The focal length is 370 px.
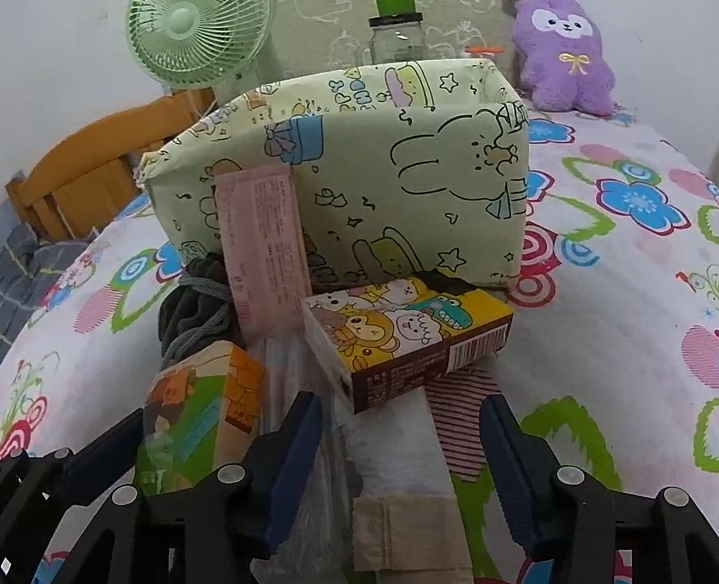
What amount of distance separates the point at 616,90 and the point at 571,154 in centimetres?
36.8

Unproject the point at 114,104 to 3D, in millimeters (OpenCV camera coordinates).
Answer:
(-581, -435, 650)

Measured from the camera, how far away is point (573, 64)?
366mm

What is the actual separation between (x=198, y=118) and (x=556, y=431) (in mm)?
746

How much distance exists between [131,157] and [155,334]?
2.450 ft

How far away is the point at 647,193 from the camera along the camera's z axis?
0.233 meters

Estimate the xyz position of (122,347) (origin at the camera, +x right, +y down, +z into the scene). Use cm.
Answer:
(-16.8, 3.6, 22.2)

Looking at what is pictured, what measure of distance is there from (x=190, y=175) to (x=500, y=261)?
0.158m

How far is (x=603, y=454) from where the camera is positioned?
0.111 meters

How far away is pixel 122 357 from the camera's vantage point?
0.214m

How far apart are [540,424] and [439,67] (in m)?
0.246

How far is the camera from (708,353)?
0.124 meters

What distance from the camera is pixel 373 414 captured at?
131 mm

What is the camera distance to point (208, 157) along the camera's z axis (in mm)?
158

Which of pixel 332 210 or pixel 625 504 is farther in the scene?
pixel 332 210

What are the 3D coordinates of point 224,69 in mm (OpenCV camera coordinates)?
(-188, -295, 413)

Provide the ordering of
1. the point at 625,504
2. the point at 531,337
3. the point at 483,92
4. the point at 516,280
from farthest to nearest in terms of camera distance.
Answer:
1. the point at 483,92
2. the point at 516,280
3. the point at 531,337
4. the point at 625,504

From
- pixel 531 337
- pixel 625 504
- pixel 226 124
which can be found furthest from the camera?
pixel 226 124

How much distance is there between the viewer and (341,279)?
200mm

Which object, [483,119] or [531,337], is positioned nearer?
[483,119]

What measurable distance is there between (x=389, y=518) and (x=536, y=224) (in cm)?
19.7

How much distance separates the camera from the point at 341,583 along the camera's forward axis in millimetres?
101

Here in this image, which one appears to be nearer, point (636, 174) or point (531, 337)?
point (531, 337)
